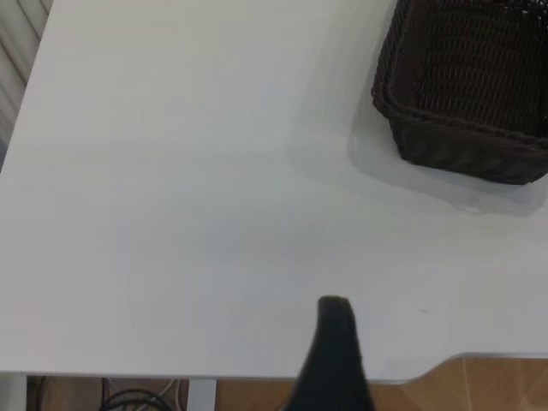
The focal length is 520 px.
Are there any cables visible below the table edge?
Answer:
Yes, some cables are visible at the bottom left, below the table edge.
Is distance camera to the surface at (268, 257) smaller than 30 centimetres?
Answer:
No
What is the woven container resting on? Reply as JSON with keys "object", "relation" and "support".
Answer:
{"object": "woven container", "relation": "on", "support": "white table"}
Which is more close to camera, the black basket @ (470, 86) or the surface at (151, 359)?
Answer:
surface at (151, 359)
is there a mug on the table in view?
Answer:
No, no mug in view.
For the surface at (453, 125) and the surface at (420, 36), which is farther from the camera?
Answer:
surface at (420, 36)
